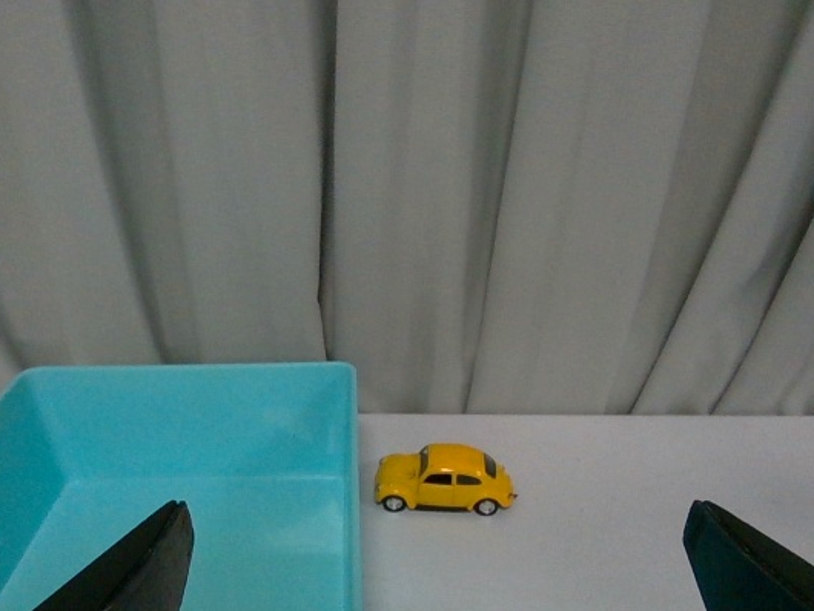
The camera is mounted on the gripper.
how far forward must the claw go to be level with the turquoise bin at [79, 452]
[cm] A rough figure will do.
30 centimetres
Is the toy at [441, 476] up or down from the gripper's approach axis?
down
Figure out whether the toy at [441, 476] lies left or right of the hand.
right
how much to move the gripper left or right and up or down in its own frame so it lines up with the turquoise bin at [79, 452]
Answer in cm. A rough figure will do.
left 24 centimetres and down 22 centimetres
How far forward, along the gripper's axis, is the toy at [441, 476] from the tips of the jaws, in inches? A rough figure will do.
11 inches
